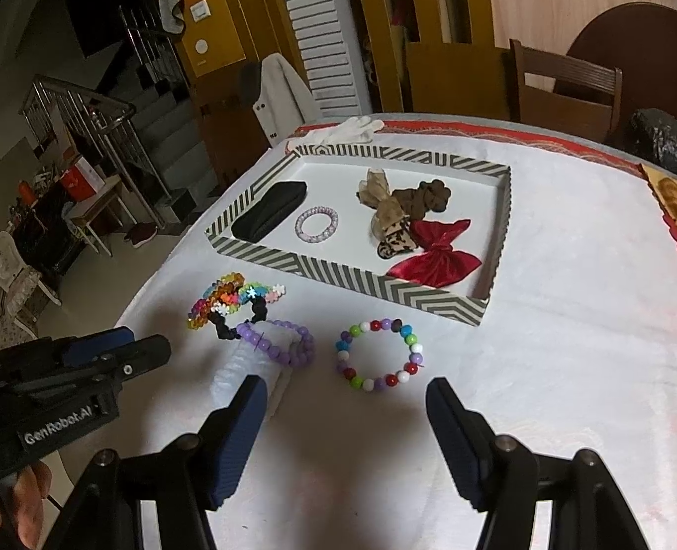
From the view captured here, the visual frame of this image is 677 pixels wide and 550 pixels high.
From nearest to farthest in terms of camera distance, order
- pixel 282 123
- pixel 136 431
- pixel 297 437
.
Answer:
1. pixel 297 437
2. pixel 136 431
3. pixel 282 123

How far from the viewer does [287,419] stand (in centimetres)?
21.9

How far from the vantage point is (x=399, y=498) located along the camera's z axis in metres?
0.163

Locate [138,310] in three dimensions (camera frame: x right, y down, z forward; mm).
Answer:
(-274, 42, 351)

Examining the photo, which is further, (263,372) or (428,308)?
(428,308)

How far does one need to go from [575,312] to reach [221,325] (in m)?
0.350

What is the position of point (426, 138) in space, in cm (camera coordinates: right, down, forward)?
(15.3, -24.5, 49.0)

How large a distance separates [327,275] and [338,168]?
23.7 centimetres

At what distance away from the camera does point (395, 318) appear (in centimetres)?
25.4

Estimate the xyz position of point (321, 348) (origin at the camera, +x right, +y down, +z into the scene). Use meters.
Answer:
(-0.015, 0.063, 0.256)

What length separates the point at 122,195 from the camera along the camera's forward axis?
2.057 m

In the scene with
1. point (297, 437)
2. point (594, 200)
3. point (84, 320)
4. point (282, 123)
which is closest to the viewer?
point (297, 437)

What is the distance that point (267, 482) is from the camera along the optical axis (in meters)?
0.186

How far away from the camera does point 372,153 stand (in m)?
0.420

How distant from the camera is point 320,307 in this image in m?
0.286

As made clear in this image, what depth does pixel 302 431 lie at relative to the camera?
8.26 inches

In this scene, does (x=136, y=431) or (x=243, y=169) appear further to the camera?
(x=243, y=169)

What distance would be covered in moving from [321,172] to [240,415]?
424mm

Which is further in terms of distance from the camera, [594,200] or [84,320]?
[84,320]

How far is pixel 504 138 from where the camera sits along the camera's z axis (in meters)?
0.458

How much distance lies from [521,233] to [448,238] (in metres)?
0.101

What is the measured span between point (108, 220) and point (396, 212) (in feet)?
10.782

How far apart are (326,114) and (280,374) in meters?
1.160
